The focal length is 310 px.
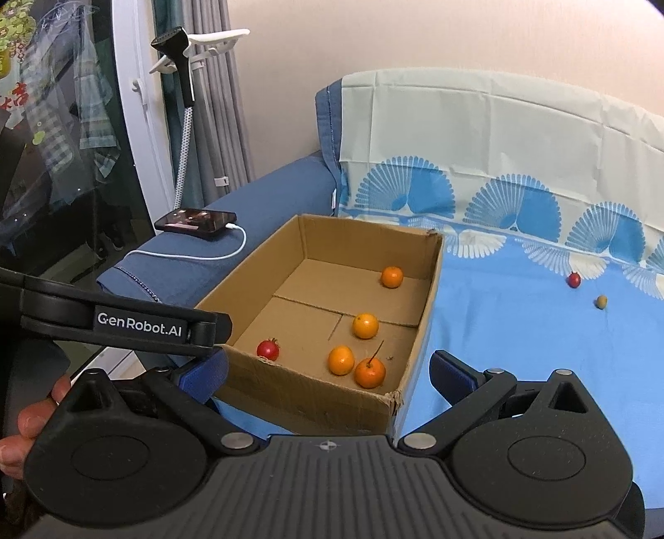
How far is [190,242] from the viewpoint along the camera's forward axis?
18.60 inches

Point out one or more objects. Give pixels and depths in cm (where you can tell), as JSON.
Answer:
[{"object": "phone", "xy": [194, 220], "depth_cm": 50.9}, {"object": "small red fruit", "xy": [574, 280], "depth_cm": 51.0}, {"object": "open cardboard box", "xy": [316, 398], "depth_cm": 29.8}, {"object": "small olive-brown fruit", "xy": [600, 301]}, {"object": "clamp stand", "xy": [183, 83], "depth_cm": 69.5}]

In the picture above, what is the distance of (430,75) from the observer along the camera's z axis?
63.3cm

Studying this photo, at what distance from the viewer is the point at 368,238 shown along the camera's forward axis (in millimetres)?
558

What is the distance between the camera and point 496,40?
0.582m

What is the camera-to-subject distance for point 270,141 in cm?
110.1

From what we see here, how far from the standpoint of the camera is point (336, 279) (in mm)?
578

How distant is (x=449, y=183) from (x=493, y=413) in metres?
0.745

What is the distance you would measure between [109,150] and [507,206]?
1.612m

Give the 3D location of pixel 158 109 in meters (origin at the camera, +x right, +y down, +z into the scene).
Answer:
(-0.628, -0.621, 0.903)

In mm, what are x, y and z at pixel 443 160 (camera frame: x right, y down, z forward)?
(285, -292, 700)

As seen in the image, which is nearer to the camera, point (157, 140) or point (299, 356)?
point (299, 356)

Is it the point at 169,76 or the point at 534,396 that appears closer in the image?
the point at 534,396

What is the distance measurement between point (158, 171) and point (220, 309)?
929 mm

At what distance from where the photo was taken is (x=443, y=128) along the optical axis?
669 millimetres

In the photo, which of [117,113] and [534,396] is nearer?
[534,396]

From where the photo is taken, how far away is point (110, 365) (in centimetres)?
96.3

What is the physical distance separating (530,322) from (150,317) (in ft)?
1.838
